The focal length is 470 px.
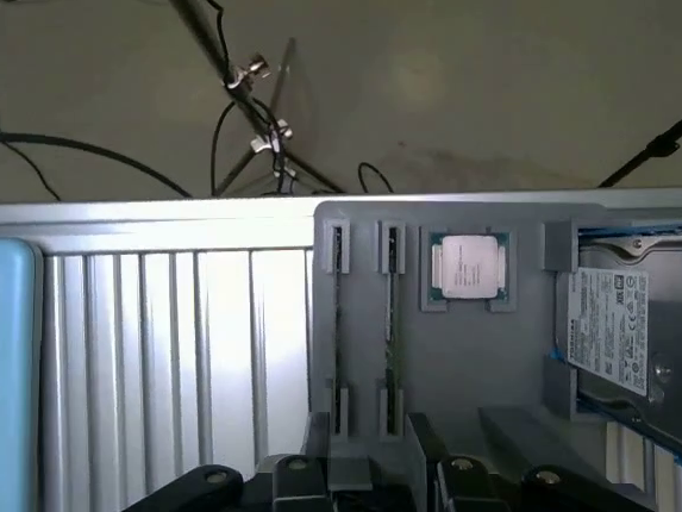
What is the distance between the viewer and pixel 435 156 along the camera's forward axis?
1.217m

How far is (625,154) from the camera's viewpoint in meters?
1.233

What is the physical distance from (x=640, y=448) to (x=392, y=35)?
1.130 m

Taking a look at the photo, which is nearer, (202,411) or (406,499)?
(406,499)

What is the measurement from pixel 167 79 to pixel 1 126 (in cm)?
44.7

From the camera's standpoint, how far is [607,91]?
4.054ft

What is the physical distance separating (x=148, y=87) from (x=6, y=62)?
38.0 centimetres

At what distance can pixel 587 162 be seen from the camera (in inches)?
48.42

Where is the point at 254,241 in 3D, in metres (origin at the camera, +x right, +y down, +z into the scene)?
(-0.062, -0.011, 0.334)

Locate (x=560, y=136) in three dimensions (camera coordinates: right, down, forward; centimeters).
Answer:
(57.4, -31.3, 122.9)

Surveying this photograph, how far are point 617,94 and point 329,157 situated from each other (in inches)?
30.69

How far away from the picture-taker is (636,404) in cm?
24.1

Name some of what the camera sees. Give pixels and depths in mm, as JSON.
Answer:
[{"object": "wall", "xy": [487, 80], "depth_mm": 1224}]

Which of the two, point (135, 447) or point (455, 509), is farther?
point (135, 447)

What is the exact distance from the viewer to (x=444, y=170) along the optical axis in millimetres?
1217

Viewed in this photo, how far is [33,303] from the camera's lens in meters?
0.306

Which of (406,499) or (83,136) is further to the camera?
(83,136)

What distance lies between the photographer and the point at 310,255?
337mm
